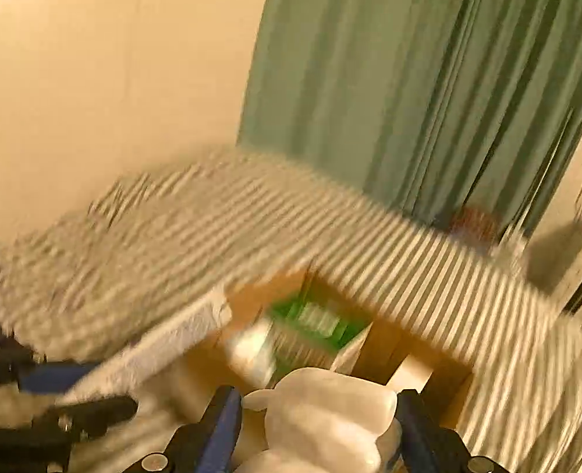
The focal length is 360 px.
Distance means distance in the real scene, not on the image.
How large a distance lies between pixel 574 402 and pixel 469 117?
2020 millimetres

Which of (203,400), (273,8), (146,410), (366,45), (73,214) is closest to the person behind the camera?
(203,400)

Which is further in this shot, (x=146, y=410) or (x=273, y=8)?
(x=273, y=8)

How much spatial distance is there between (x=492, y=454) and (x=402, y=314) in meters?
0.240

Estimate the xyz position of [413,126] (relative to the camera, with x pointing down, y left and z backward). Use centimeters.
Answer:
(-68.4, -71.0, -200.0)

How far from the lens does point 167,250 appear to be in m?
0.484

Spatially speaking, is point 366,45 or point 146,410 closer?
point 146,410

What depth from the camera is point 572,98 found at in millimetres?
1546

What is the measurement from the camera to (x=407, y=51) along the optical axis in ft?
4.735

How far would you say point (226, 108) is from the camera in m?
0.824

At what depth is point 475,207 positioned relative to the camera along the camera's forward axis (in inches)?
84.98

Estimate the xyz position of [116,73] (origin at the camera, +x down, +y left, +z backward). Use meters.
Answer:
(-0.302, 0.309, -0.542)

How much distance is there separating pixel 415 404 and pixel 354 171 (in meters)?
1.572

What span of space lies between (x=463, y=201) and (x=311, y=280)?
213.0 centimetres

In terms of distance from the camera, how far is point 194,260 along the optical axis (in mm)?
500

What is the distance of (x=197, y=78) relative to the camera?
0.705m

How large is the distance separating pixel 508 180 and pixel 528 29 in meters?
1.020

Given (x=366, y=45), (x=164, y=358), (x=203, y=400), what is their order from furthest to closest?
(x=366, y=45) → (x=203, y=400) → (x=164, y=358)

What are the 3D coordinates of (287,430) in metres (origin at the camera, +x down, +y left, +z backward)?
(0.064, 0.002, -0.108)

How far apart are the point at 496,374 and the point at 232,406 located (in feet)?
1.493

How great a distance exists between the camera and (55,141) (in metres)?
0.496

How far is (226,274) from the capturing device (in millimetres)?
492
